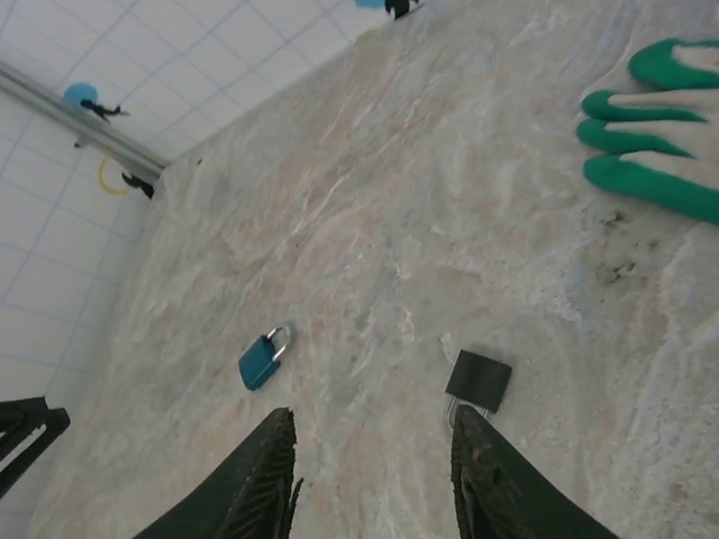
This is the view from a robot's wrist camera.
Query: Cutting a strip off one side of this photo to lose the teal padlock at <262, 359> but keep the green-and-white glove, which side should I cut, right or left?
Result: left
Query: In a top-to-bottom list of what's in the photo, would the teal padlock at <262, 359> be placed ahead of the green-and-white glove?
Result: no
Query: If the gripper always grabs whichever remaining object is closest to the camera, would it grab the teal padlock at <262, 359> later than the green-and-white glove?
Result: yes
Query: Would it be accurate to say the teal padlock at <262, 359> is farther from the camera than the green-and-white glove?
Result: yes
Query: From the camera's perspective, should a hand pushing the green-and-white glove sideways away from the gripper start on its left or right side?
Result: left
Query: Looking at this photo, which side of the small dark padlock at <476, 383> holds the teal padlock at <262, 359>, left or right?
Result: left
